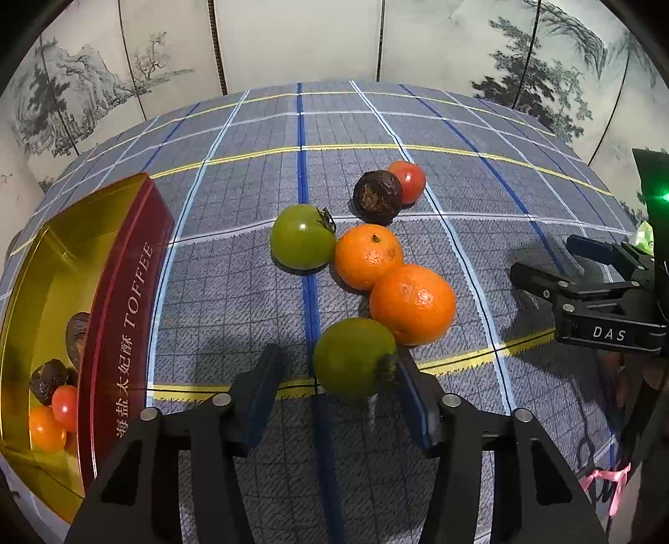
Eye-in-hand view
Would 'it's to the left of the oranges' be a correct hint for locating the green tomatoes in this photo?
Yes.
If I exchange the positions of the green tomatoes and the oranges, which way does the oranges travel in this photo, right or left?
Left.
